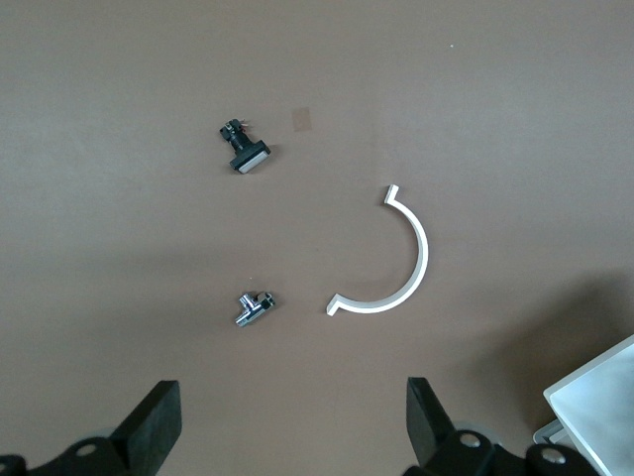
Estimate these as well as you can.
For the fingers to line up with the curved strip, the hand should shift 34 mm right.
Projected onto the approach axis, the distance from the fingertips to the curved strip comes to 357 mm.
